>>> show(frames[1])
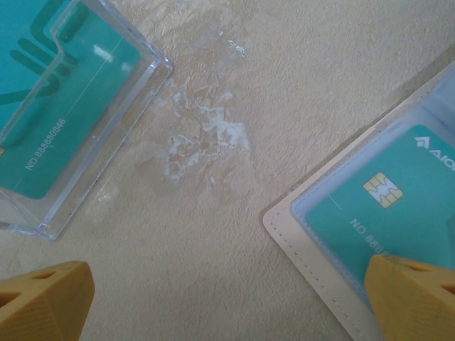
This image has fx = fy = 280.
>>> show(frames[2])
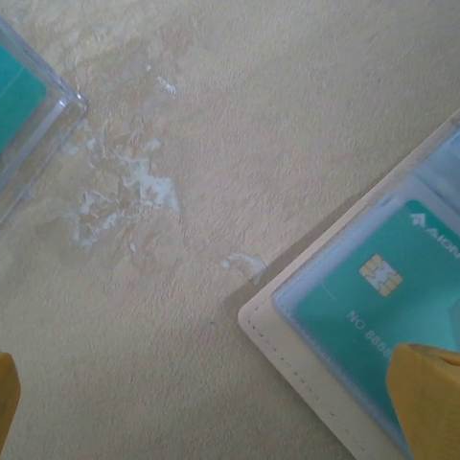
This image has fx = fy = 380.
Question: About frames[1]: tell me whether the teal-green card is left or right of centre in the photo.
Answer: left

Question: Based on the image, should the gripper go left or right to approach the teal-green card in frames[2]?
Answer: right

